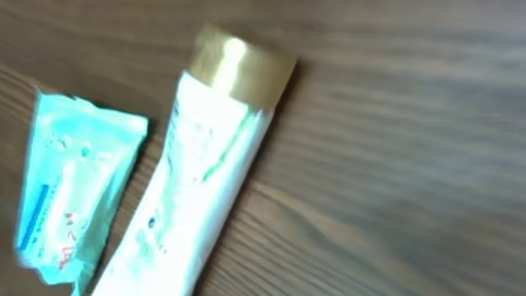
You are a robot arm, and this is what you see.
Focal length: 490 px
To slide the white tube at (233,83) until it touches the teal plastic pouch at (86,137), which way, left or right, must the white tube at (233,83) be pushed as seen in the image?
left
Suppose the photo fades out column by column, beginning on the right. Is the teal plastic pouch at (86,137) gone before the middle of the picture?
no
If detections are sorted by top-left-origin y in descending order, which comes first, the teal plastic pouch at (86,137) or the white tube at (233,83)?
the teal plastic pouch
